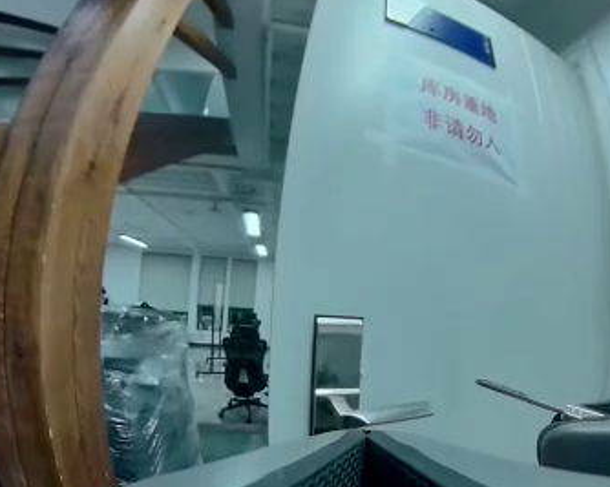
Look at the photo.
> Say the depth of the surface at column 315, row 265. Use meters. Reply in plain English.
The range from the camera to the surface at column 315, row 265 is 0.369 meters.
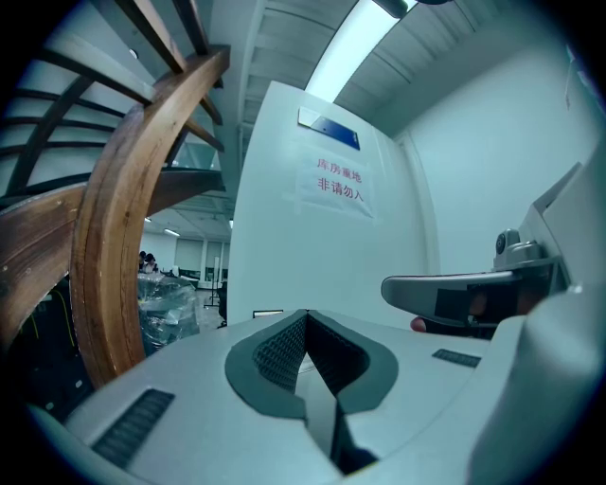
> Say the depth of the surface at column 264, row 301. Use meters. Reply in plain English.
The range from the camera to the surface at column 264, row 301 is 0.299 meters.
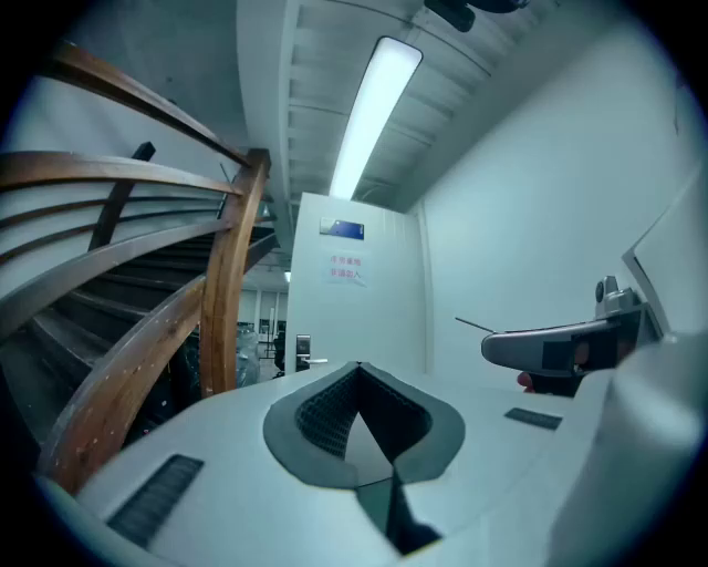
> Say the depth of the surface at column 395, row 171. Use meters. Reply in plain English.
The range from the camera to the surface at column 395, row 171 is 1.354 meters.
